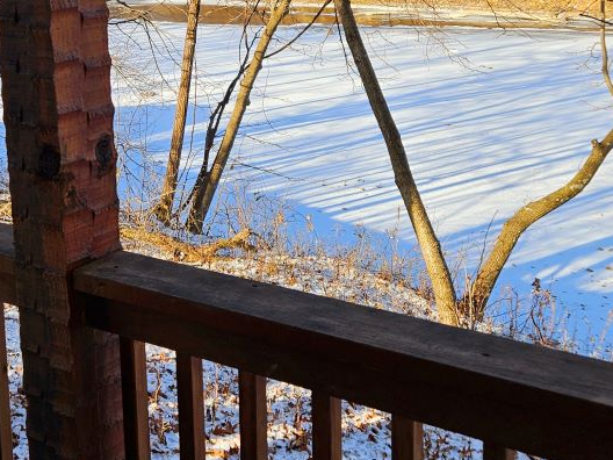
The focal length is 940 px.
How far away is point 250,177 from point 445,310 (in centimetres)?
497

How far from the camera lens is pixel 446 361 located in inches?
51.6

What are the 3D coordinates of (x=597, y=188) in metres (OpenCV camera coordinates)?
(3.71, -0.54, 12.14)

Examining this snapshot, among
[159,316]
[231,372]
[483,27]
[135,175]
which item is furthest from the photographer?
[483,27]

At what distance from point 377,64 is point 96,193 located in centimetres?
1797

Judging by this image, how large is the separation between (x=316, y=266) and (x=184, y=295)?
7.14 m

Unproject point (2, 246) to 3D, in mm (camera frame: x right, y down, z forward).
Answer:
(-616, 33, 1906)

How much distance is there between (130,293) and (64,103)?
1.16 ft

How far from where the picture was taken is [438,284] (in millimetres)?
7926

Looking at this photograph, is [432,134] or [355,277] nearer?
[355,277]

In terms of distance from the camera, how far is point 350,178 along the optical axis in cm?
1222

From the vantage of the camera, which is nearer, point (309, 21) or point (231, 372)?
point (231, 372)

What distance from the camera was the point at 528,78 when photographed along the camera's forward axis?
17646 mm

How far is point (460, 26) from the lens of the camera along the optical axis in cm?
1928

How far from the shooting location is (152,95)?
32.5 ft

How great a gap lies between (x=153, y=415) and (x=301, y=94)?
39.0 ft

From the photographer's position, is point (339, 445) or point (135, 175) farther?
point (135, 175)

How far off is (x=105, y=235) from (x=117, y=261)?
66 mm

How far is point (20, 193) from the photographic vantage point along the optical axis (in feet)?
5.66

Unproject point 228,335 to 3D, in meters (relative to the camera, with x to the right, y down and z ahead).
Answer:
(-0.13, 0.17, 1.58)

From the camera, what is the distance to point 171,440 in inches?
214

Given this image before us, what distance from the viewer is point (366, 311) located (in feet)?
4.96

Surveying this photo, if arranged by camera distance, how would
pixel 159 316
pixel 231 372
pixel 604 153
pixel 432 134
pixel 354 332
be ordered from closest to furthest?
1. pixel 354 332
2. pixel 159 316
3. pixel 231 372
4. pixel 604 153
5. pixel 432 134
